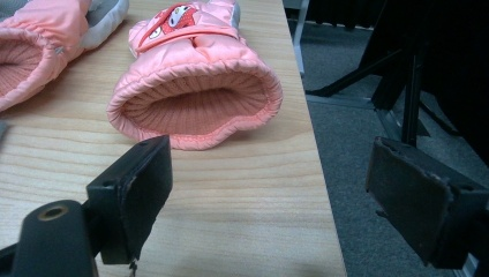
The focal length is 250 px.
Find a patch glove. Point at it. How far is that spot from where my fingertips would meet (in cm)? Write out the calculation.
Where the fingertips would meet: pixel (263, 152), depth ≈ 11.2 cm
Patch glove: pixel (196, 81), depth ≈ 12.9 cm
Forward = object depth − fingertip depth = 12.9 − 11.2 = 1.7 cm
Right of the fingertips ≈ -3.3 cm
Down from the fingertips ≈ -3.6 cm
Straight-line distance = √(forward² + right² + down²) = √(1.7² + (-3.3)² + (-3.6)²) = 5.2 cm
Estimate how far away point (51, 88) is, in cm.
19.5
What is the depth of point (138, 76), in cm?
12.7
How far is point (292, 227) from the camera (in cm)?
13.2
